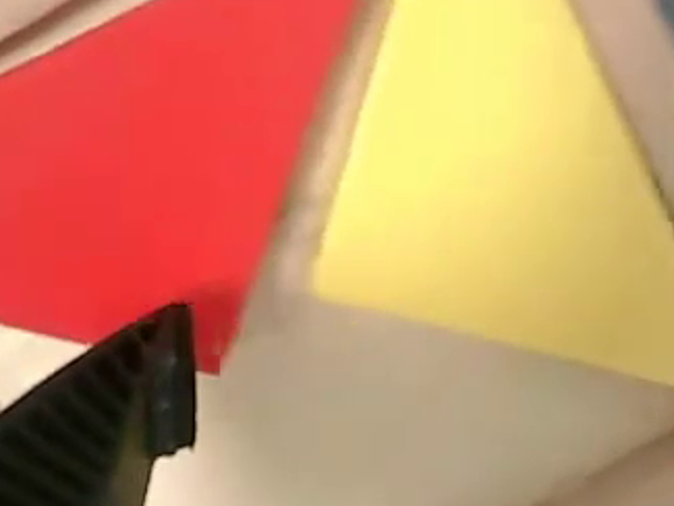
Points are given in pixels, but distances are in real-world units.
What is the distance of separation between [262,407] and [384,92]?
51 millimetres

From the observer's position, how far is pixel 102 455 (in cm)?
10.1

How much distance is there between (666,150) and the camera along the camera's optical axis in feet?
0.445

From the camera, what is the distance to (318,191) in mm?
136

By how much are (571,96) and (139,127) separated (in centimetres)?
6.1

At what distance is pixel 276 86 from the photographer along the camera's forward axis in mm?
125

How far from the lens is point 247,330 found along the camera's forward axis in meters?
0.141

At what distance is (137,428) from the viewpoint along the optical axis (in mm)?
109

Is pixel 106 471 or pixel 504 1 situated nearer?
pixel 106 471

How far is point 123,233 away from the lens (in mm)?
128

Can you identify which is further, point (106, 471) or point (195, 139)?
point (195, 139)

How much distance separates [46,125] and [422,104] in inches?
2.03

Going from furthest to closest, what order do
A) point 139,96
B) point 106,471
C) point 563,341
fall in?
point 563,341 → point 139,96 → point 106,471

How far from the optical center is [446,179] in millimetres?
135

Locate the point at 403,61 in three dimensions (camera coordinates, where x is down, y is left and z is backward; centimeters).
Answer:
(-2.7, -0.9, -12.9)

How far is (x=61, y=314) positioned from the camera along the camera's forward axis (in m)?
0.131

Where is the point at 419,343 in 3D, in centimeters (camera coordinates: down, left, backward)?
(1.4, -1.3, -14.4)

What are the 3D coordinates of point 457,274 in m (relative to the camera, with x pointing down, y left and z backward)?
(0.003, -0.017, -0.139)

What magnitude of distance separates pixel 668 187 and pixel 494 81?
0.030 meters

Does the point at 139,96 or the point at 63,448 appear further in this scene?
the point at 139,96

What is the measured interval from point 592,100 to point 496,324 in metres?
0.035

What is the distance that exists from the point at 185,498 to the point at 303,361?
2.8cm

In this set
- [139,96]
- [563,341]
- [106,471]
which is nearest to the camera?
[106,471]
